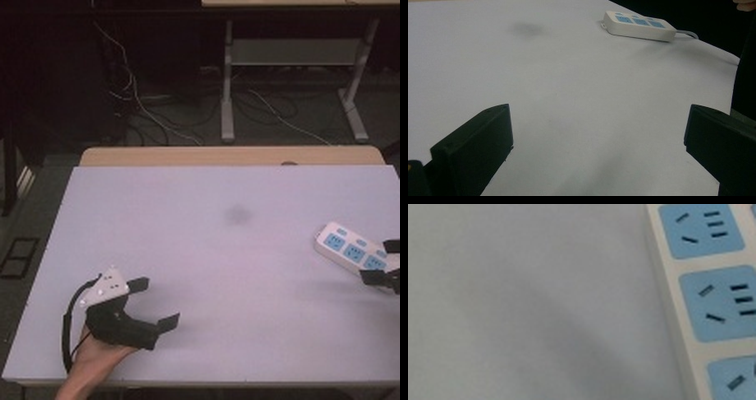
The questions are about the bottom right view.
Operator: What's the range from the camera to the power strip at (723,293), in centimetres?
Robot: 19.4
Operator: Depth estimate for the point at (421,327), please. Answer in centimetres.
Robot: 22.8
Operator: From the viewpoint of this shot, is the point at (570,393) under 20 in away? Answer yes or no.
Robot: yes
